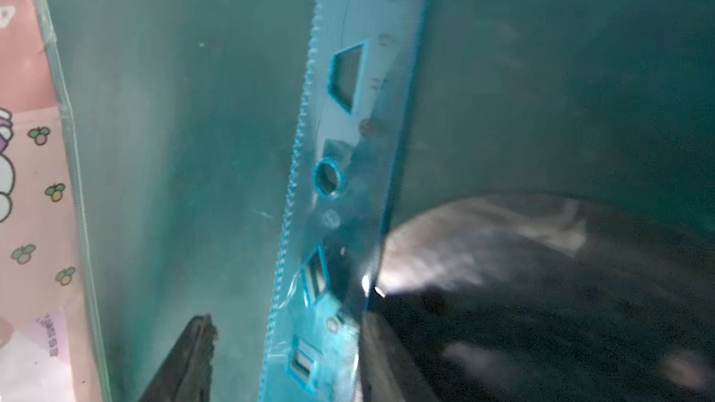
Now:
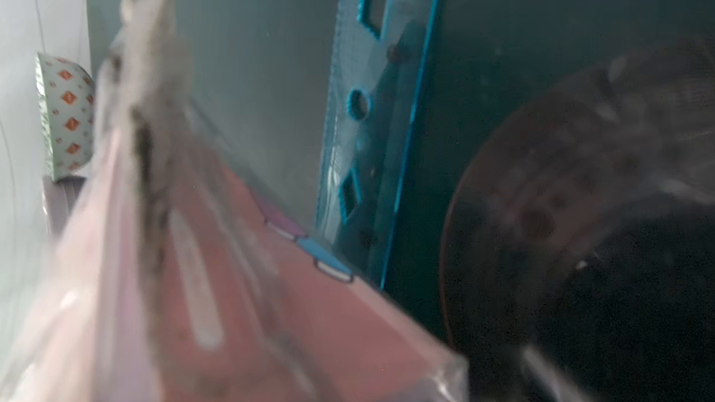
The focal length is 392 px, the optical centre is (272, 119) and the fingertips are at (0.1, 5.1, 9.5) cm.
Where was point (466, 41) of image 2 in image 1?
[427, 130]
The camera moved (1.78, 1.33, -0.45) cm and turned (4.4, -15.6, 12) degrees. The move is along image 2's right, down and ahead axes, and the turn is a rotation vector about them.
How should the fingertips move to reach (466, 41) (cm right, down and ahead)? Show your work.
In image 1: (427, 130)
Lens distortion: small
Corrected for the turn = (427, 130) rotated by (-4.4, 15.6, -12) degrees = (571, 114)
Shift in x = 571 − 466 = 105 px
Pixels from centre = 571 − 272 = 299 px
Depth = (focal length × move right − pixels from centre × move ahead) ÷ shift = (392 × 1.78 − 299 × (-0.45)) ÷ 105 = (697.76 − (-134.55)) ÷ 105 = 832.31 ÷ 105 = 7.9 cm
Right of the camera = (x − centre x) × depth ÷ focal length = (466 − 272) × 7.9 ÷ 392 = 3.9 cm
Down from the camera = (y − centre y) × depth ÷ focal length = (41 − 119) × 7.9 ÷ 392 = -1.6 cm
From the fingertips = (right, down, depth) − fingertips = (3.9, -1.6, 7.9) − (0.1, 5.1, 9.5) = (3.8, -6.7, -1.6) cm
Between the fingers? no
